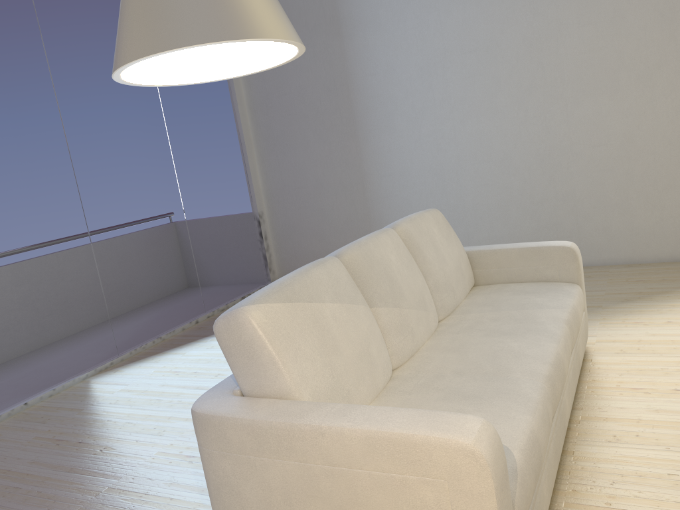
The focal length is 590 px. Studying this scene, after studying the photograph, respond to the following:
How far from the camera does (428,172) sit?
204 inches

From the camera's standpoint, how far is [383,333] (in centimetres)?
225

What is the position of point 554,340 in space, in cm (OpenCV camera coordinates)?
(84, 34, 230)

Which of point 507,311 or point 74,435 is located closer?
point 507,311

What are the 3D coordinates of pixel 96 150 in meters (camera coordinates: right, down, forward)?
(-1.77, -0.76, 4.27)

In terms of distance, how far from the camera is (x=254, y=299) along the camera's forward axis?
5.78 ft

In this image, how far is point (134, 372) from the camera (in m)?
3.99

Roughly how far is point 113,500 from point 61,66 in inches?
119

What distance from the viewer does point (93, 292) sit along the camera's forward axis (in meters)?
4.16

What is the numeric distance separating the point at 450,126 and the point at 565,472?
3465 mm

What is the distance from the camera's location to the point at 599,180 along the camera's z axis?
458 cm

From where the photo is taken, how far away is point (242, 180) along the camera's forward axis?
5.78 meters

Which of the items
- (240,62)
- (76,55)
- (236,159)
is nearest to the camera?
(240,62)

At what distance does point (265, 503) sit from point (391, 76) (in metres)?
4.21

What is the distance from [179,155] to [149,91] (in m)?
0.56

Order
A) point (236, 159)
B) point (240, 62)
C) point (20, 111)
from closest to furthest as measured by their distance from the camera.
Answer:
point (240, 62)
point (20, 111)
point (236, 159)

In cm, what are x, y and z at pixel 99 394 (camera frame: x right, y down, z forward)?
(-150, 87, 367)

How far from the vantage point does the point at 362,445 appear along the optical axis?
4.68 feet

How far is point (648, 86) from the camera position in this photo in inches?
169

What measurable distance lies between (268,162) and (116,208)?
186cm

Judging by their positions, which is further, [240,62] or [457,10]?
[457,10]

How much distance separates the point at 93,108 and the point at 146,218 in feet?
2.94

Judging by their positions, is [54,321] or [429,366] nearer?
[429,366]
